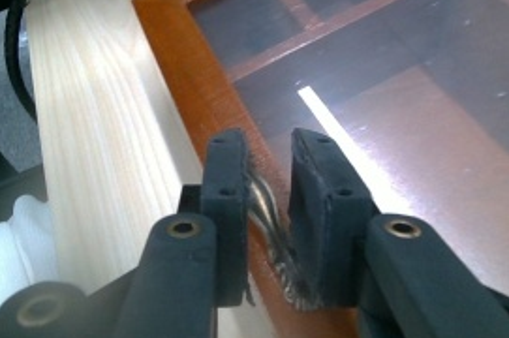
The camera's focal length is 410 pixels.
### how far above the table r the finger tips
about 77mm

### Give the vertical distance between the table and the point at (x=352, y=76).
about 18mm

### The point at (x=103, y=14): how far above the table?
about 0mm

